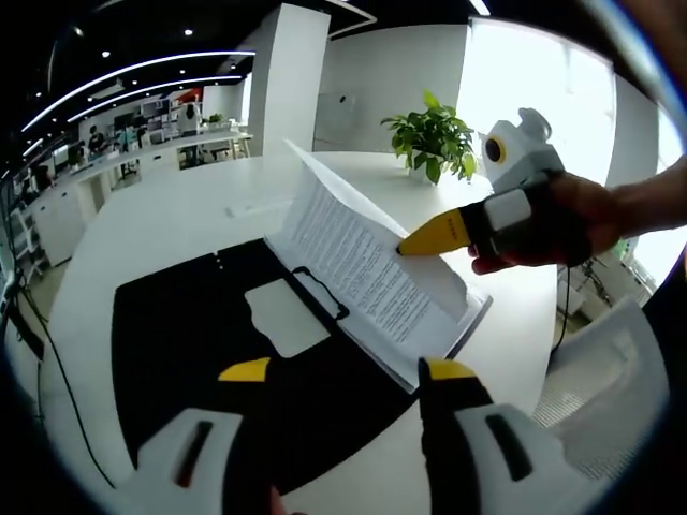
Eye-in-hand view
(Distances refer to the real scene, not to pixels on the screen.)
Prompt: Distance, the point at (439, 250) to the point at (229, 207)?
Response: Straight line: 45.3 centimetres.

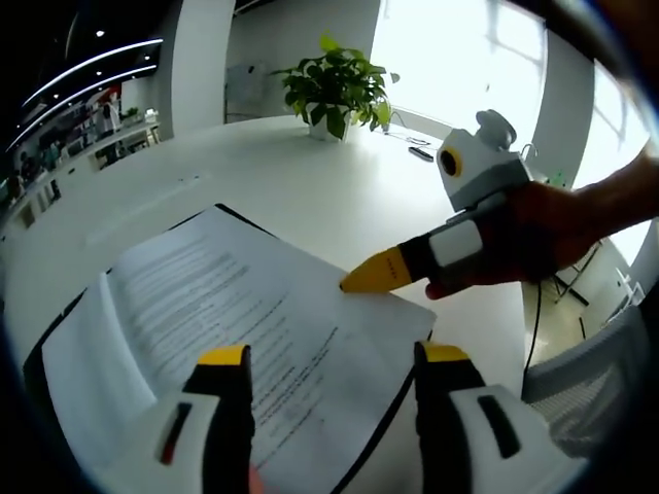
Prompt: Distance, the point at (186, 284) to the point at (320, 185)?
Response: Straight line: 27.4 centimetres.

